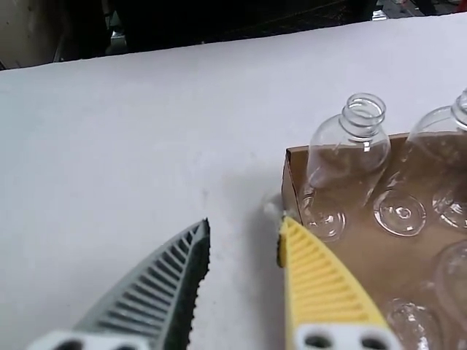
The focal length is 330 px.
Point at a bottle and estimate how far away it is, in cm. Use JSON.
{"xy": [349, 149], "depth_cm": 17.1}
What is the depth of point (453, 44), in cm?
39.4
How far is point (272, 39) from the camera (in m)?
0.413
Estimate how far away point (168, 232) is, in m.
0.250
